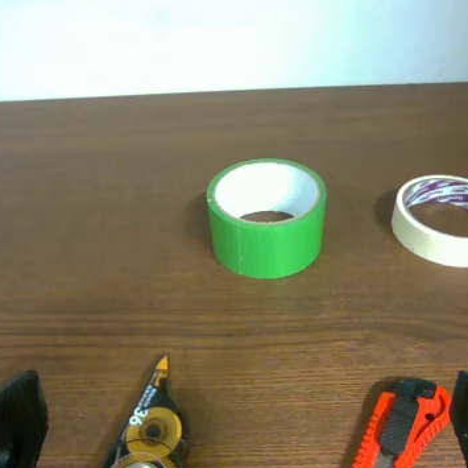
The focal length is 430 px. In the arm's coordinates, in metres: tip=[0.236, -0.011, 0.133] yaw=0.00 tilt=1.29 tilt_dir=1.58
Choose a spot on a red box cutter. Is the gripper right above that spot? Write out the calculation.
Red box cutter: pixel (409, 417)
Going straight down, the gripper lands: below the image
Offset right in the image ≈ 0.079 m
Offset up in the image ≈ 0.061 m
Image right, in the arm's axes = (cos(yaw), sin(yaw)) = (cos(0.00), sin(0.00)) = (1.000, 0.000)
Image up, in the arm's axes = (-sin(yaw), cos(yaw)) = (0.000, 1.000)
Move = offset right * image right + offset up * image up = 0.079 * (1.000, 0.000) + 0.061 * (0.000, 1.000) = (0.079, 0.061) m
New position = tip + move = (0.236, -0.011) + (0.079, 0.061) = (0.315, 0.050) m
Length of the move = sqrt(0.079^2 + 0.061^2) = 0.100 m
Lined up (within 0.02 m)? 0.100 >= 0.02, so no
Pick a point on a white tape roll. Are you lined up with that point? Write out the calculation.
White tape roll: pixel (454, 251)
Going straight down, the gripper lands: below the image
Offset right in the image ≈ 0.145 m
Offset up in the image ≈ 0.186 m
Image right, in the arm's axes = (cos(yaw), sin(yaw)) = (cos(0.00), sin(0.00)) = (1.000, 0.000)
Image up, in the arm's axes = (-sin(yaw), cos(yaw)) = (0.000, 1.000)
Move = offset right * image right + offset up * image up = 0.145 * (1.000, 0.000) + 0.186 * (0.000, 1.000) = (0.145, 0.186) m
New position = tip + move = (0.236, -0.011) + (0.145, 0.186) = (0.381, 0.175) m
Length of the move = sqrt(0.145^2 + 0.186^2) = 0.236 m
Lined up (within 0.02 m)? 0.236 >= 0.02, so no
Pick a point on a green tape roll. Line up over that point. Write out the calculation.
Green tape roll: pixel (263, 249)
Going straight down, the gripper lands: below the image
Offset right in the image ≈ 0.002 m
Offset up in the image ≈ 0.175 m
Image right, in the arm's axes = (cos(yaw), sin(yaw)) = (cos(0.00), sin(0.00)) = (1.000, 0.000)
Image up, in the arm's axes = (-sin(yaw), cos(yaw)) = (0.000, 1.000)
Move = offset right * image right + offset up * image up = 0.002 * (1.000, 0.000) + 0.175 * (0.000, 1.000) = (0.002, 0.175) m
New position = tip + move = (0.236, -0.011) + (0.002, 0.175) = (0.238, 0.164) m
Length of the move = sqrt(0.002^2 + 0.175^2) = 0.175 m
Already lined up (within 0.02 m)? 0.175 >= 0.02, so no
